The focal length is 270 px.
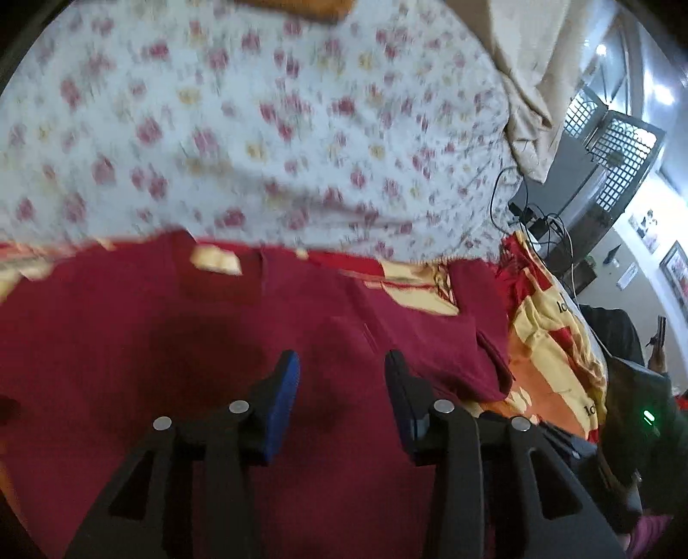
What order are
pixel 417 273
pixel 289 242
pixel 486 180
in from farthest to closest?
pixel 486 180 → pixel 417 273 → pixel 289 242

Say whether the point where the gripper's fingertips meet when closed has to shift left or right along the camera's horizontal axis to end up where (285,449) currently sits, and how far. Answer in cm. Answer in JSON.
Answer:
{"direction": "left", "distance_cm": 3.7}

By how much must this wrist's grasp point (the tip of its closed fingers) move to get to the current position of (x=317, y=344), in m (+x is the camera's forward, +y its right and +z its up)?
(0.085, -0.022, -0.012)

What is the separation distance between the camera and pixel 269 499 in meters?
0.111

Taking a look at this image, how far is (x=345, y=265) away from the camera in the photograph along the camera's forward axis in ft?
1.145

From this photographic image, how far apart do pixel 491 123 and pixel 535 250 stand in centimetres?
44.2

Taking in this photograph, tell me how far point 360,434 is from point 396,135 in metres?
0.400

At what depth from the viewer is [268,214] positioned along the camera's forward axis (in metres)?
0.279

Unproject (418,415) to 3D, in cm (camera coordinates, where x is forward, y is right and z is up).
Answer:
(7.6, 2.4, -4.1)

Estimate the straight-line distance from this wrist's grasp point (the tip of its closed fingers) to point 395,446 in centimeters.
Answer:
9.3

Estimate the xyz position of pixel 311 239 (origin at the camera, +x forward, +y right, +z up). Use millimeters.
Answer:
(329, -41, 61)

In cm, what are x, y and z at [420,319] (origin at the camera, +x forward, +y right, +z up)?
(31.6, 9.4, -3.9)

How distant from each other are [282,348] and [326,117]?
0.926ft

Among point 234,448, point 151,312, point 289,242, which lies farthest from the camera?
point 289,242

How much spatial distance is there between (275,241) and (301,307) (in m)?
0.104

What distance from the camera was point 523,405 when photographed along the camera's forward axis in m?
0.288

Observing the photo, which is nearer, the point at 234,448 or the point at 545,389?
the point at 234,448

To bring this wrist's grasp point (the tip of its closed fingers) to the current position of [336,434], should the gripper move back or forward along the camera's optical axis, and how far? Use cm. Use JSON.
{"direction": "forward", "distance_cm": 2.9}

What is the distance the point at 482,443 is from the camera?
0.211 feet

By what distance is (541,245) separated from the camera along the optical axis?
2.329 ft

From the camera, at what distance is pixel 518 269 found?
46.1 centimetres

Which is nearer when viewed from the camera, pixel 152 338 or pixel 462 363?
pixel 152 338

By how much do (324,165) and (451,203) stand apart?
0.277m

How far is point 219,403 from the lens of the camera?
0.144 metres

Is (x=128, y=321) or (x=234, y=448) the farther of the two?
(x=128, y=321)

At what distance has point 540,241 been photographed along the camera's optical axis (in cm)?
70.0

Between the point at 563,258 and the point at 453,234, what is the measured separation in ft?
3.947
